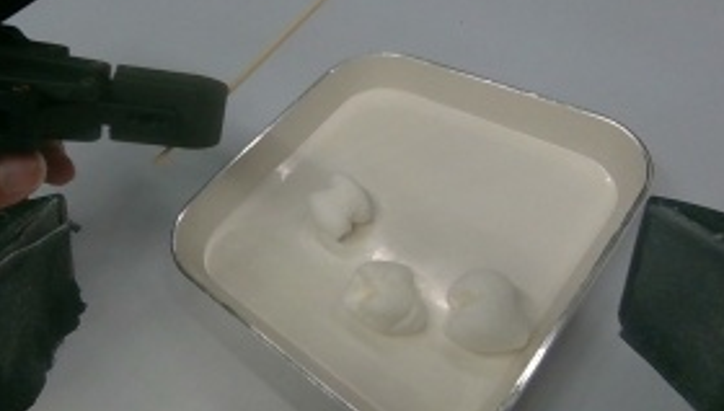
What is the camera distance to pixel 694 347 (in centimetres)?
8.2

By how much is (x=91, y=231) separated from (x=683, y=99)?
0.28 metres

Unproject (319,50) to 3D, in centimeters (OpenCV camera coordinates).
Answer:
(-2.6, -9.1, 32.6)

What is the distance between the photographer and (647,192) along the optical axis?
8.26 inches

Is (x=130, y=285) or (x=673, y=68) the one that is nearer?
(x=130, y=285)

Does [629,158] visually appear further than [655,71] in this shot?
No

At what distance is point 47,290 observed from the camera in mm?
74

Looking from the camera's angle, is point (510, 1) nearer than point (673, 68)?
No

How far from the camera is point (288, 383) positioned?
20.4 centimetres

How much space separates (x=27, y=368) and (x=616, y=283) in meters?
0.19

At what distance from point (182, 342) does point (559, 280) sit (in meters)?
0.14

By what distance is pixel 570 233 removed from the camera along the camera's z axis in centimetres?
22.3

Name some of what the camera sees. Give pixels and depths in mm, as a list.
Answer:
- white tray (588, 153): 240 mm

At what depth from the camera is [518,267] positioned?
21.8 centimetres

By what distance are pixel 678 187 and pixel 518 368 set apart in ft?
0.34

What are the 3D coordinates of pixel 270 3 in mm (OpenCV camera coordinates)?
(-62, -136, 368)

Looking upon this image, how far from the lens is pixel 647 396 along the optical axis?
0.19 meters

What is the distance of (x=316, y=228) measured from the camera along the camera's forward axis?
0.24 m
